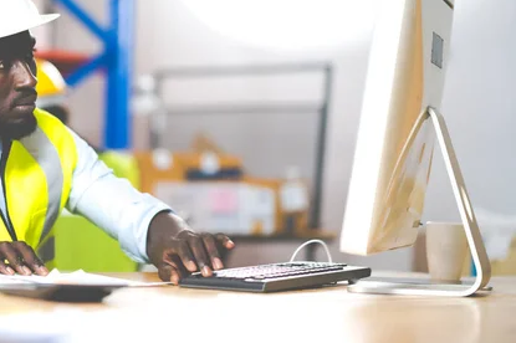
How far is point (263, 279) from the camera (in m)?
2.267
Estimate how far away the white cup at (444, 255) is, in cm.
238.3
